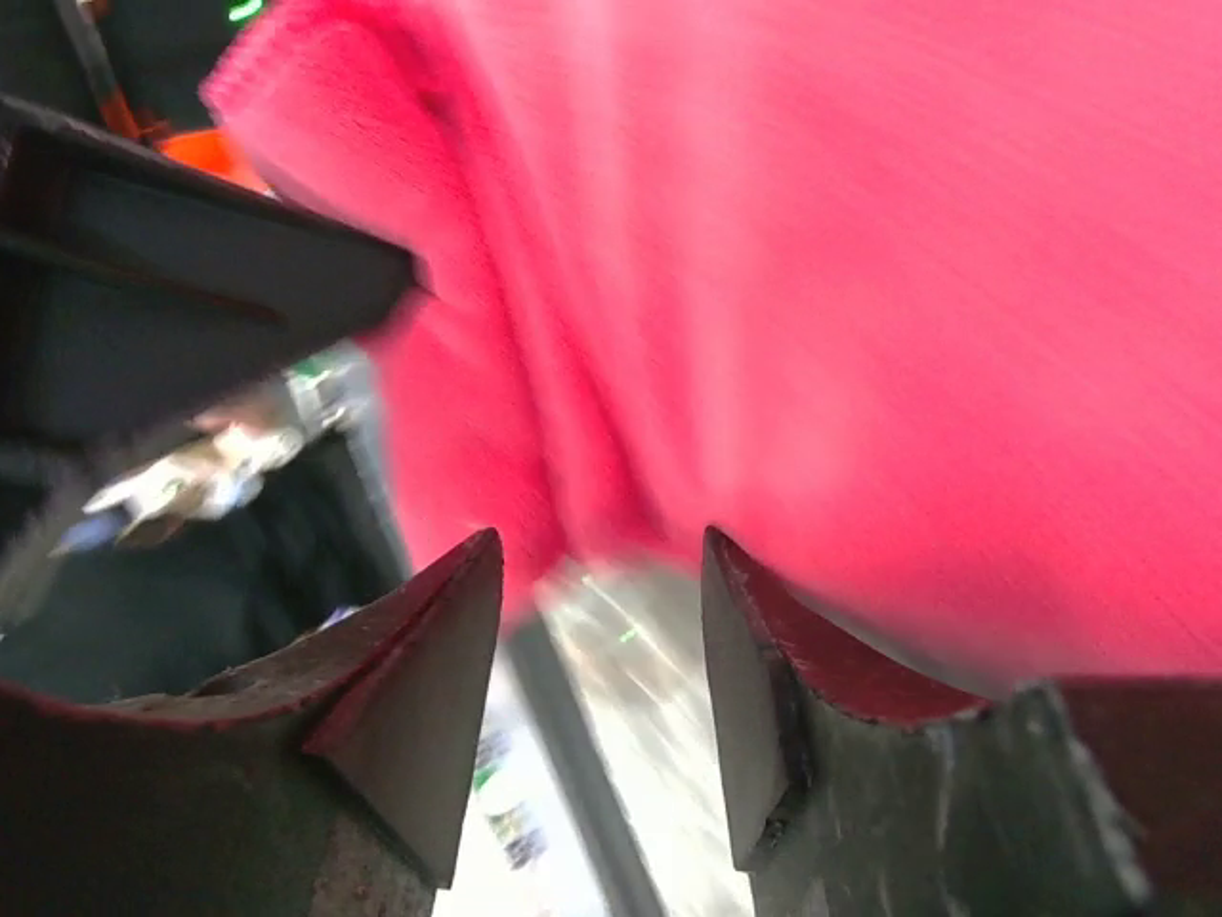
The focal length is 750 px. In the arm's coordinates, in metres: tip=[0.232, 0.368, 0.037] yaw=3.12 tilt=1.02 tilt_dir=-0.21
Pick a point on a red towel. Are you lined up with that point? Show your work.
Red towel: at (842, 281)
Going straight down, the gripper lands at: (671, 515)
Offset right in the image ≈ 0.030 m
Offset up in the image ≈ 0.066 m
Image right, in the arm's axes = (cos(yaw), sin(yaw)) = (cos(3.12), sin(3.12)) = (-1.000, 0.022)
Image up, in the arm's axes = (-sin(yaw), cos(yaw)) = (-0.022, -1.000)
Move = offset right × image right + offset up × image up = 0.030 × (-1.000, 0.022) + 0.066 × (-0.022, -1.000) = (-0.031, -0.065) m
Goal = tip + move = (0.232, 0.368) + (-0.031, -0.065) = (0.201, 0.303) m
Distance to move = √((-0.031)² + (-0.065)²) = 0.072 m
Lined up (within 0.02 m)? 0.072 ≥ 0.02, so no
